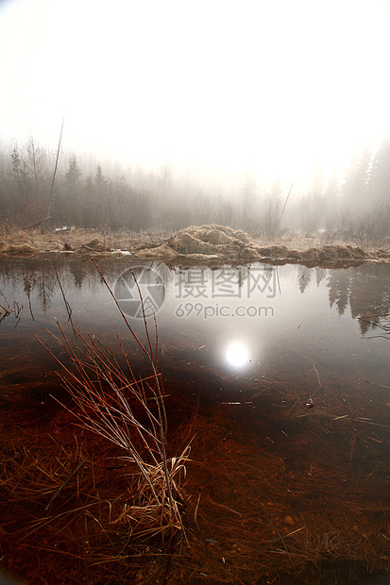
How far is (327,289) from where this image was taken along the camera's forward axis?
7137 mm

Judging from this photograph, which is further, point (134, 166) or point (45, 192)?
point (134, 166)

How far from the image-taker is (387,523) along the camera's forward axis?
5.11 ft

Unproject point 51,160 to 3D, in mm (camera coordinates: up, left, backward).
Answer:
(15922, 17349, -32969)

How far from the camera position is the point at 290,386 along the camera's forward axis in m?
2.87

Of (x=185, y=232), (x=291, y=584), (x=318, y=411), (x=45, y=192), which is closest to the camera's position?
(x=291, y=584)

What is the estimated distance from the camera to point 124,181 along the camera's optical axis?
3103 cm

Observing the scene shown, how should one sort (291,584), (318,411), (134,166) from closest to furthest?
1. (291,584)
2. (318,411)
3. (134,166)

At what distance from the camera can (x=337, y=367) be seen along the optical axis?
10.8 feet

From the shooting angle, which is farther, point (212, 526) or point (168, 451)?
point (168, 451)

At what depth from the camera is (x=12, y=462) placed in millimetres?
1873

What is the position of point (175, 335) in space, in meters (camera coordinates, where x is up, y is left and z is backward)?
(-0.64, 0.29, -4.04)

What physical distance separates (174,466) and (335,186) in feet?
154

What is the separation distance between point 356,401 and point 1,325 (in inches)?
189

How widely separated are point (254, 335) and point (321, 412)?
5.68 feet

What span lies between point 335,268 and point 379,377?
8541mm

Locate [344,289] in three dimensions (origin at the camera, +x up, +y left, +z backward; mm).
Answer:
(87, -3906, -7141)

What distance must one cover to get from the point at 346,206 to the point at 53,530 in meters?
44.5

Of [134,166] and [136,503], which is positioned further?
[134,166]

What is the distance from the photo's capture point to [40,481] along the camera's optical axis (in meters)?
1.75

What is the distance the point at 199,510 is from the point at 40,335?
10.6 ft

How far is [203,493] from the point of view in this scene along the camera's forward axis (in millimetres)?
1695

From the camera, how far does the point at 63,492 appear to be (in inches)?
66.7
